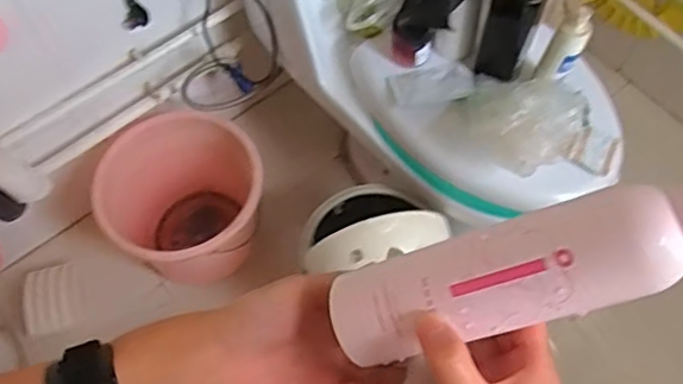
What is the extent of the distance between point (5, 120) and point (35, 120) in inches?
2.12

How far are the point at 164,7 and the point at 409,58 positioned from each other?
1.499 feet

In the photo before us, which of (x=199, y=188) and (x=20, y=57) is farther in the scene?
(x=199, y=188)

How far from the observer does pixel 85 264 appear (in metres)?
1.470

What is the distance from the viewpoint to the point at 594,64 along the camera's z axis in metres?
1.739

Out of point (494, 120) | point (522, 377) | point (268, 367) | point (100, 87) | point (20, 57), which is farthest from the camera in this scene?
point (100, 87)

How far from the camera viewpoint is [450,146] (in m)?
1.123

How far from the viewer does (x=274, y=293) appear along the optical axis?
1.276 ft

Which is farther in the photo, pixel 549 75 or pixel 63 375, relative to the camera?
pixel 549 75

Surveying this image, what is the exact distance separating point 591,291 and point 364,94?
2.893 feet

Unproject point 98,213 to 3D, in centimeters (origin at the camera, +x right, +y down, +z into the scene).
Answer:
(-48.8, 4.2, 134.1)

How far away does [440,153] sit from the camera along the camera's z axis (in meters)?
1.153

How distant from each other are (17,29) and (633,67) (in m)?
1.392

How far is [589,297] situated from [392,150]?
94.0 cm

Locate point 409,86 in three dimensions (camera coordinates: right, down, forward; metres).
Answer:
(0.115, -0.179, 1.125)

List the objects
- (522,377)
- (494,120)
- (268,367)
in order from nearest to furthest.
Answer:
(522,377), (268,367), (494,120)

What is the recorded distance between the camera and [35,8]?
3.411 ft

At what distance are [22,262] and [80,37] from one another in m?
0.565

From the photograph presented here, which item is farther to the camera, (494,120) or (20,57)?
(20,57)

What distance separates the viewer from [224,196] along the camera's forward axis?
59.70 inches

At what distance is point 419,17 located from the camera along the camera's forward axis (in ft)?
3.475

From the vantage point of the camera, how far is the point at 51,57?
1.127 meters

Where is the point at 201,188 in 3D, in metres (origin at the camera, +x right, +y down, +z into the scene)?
(-0.314, -0.009, 1.503)
